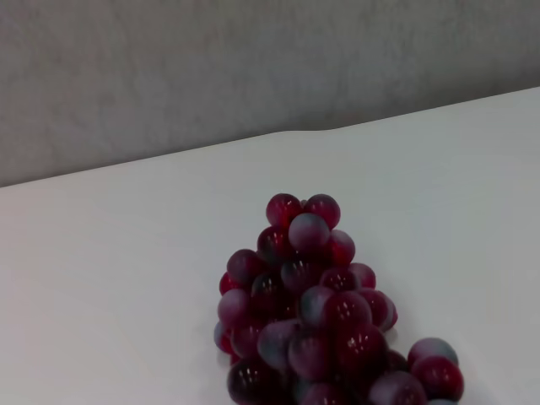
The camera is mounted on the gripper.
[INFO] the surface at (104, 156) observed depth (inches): 18.6
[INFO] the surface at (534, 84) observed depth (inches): 19.6
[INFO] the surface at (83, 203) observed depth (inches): 16.3
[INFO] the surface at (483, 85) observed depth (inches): 19.2
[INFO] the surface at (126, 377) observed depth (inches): 9.6
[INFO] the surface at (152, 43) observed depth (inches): 16.8
